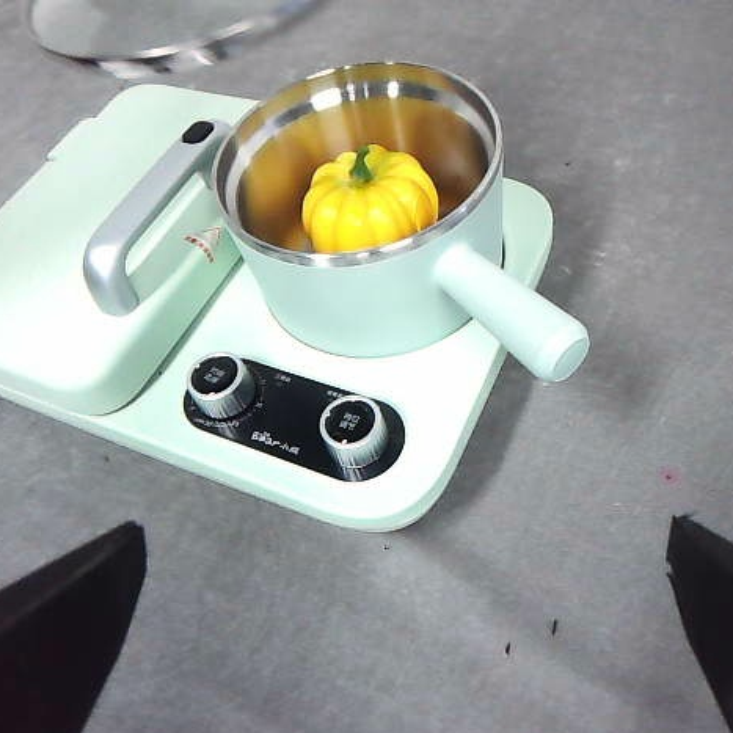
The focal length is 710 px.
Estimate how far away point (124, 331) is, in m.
0.401
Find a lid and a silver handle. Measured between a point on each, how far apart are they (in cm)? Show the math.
Lid: pixel (7, 313), depth ~ 42.2 cm
Silver handle: pixel (192, 156), depth ~ 42.3 cm
Gap across the image ~ 14.4 cm
Depth gap = 42.3 - 42.2 = 0.1 cm
Straight-line distance = sqrt(gap across the image**2 + depth gap**2) = sqrt(14.4**2 + 0.1**2) = 14.4 cm
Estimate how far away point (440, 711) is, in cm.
34.9
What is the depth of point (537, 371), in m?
0.328
